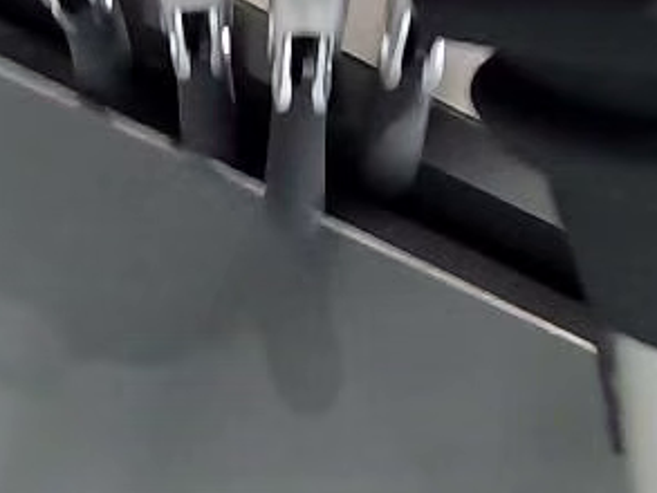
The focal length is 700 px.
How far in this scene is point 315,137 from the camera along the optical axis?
0.528ft

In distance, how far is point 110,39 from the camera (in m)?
0.15

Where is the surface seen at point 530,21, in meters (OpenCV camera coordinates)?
(0.017, -0.019, 0.058)

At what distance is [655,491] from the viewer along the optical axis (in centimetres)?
9.0

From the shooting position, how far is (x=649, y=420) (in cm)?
8.4

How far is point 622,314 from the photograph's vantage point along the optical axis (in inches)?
3.01

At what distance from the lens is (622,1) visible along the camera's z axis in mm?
52

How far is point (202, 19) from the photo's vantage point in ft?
0.45

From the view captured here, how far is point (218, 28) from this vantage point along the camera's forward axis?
0.14 m

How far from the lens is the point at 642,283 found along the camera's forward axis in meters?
0.07
